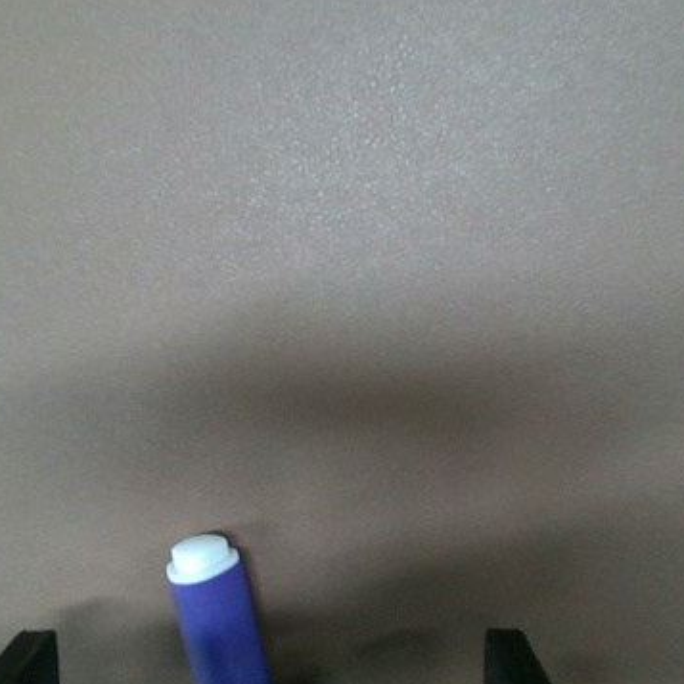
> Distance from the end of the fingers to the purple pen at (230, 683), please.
Approx. 0.6 in.
